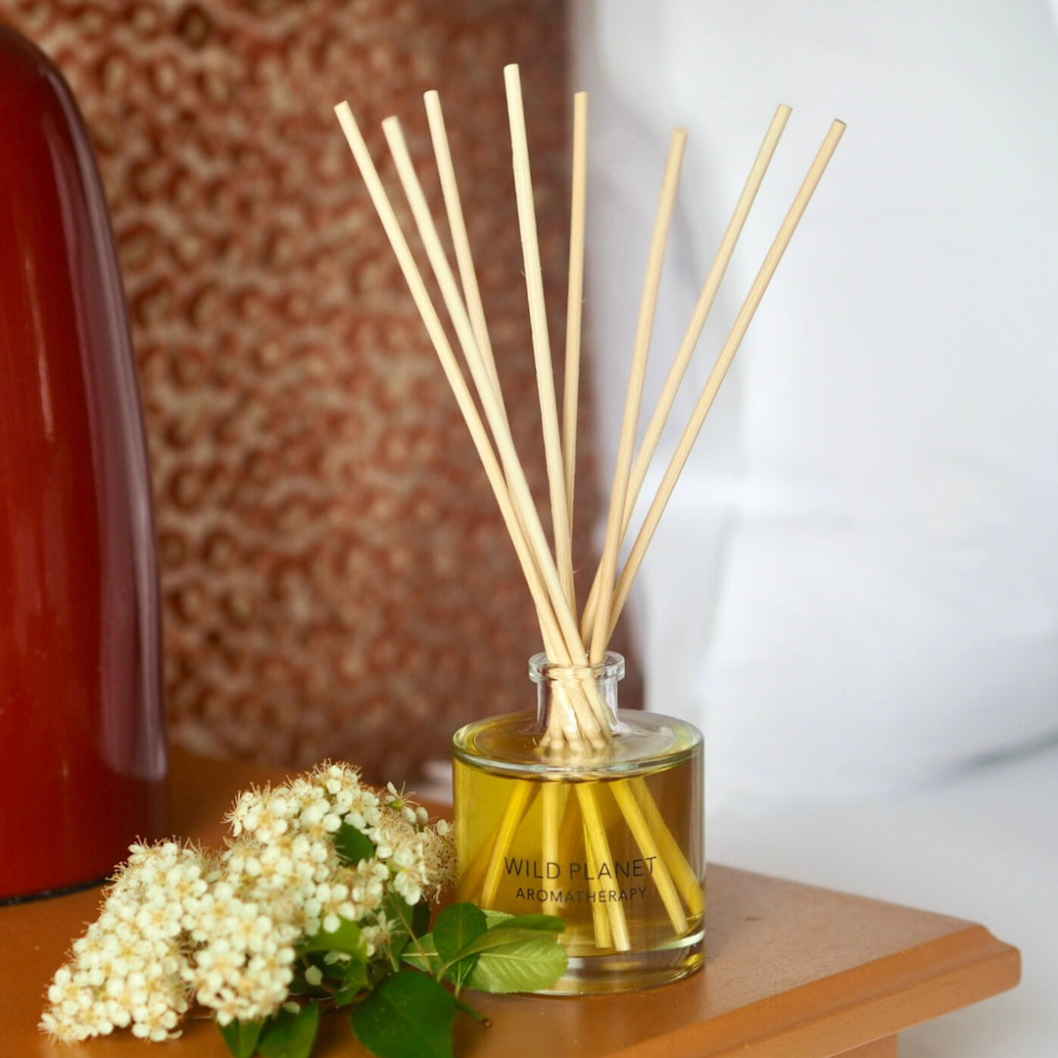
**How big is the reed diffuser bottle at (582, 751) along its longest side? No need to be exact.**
10 inches

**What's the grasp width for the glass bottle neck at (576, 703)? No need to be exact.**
1 inch

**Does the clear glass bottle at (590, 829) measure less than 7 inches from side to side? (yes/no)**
yes

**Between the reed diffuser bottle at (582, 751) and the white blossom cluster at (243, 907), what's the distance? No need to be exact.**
4 inches

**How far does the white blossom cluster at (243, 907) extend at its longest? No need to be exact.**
5 inches

